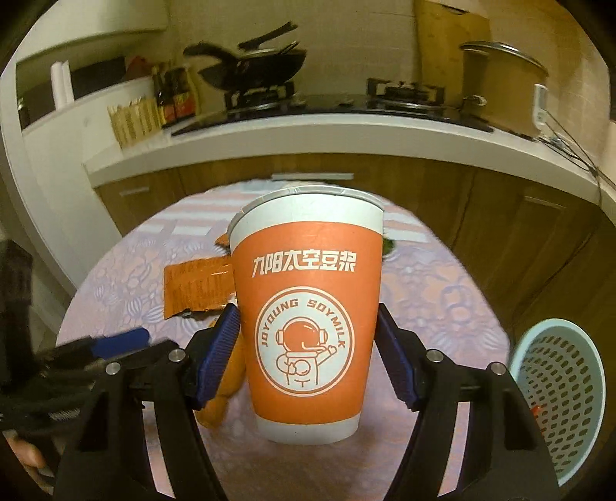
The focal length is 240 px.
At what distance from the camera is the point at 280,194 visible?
0.342 ft

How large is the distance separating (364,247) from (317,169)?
1.041 ft

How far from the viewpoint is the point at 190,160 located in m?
0.402

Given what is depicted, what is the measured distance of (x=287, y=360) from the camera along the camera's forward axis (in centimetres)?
8.7

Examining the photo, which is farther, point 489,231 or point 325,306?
point 489,231

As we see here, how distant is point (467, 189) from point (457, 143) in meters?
0.098

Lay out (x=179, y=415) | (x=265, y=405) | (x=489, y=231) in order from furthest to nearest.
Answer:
1. (x=489, y=231)
2. (x=265, y=405)
3. (x=179, y=415)

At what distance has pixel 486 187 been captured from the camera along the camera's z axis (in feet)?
1.096

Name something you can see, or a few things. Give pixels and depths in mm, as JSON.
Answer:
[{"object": "tabletop", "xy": [442, 308], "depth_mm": 202}]

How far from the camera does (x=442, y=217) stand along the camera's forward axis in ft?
1.321

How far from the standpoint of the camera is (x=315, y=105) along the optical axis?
41.7cm

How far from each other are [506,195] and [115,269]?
0.698 meters

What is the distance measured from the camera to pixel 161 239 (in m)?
0.319

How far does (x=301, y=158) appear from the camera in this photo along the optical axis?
38.1 centimetres

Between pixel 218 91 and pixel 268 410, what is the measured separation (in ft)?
3.542

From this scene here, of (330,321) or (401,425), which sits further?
(401,425)

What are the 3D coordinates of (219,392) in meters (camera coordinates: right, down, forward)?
(-0.065, 0.104, 0.143)

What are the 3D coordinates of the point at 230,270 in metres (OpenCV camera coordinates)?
(-0.082, 0.021, 0.244)
